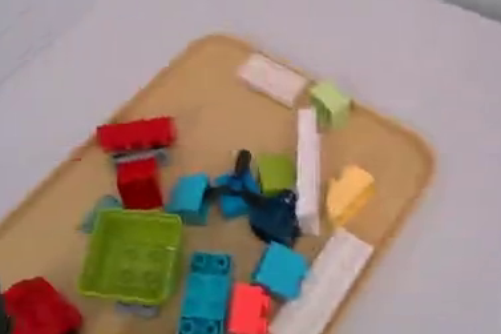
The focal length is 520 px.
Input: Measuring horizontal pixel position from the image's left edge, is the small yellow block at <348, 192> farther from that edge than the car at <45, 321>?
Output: yes
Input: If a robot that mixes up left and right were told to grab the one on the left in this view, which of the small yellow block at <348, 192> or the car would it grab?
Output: the small yellow block
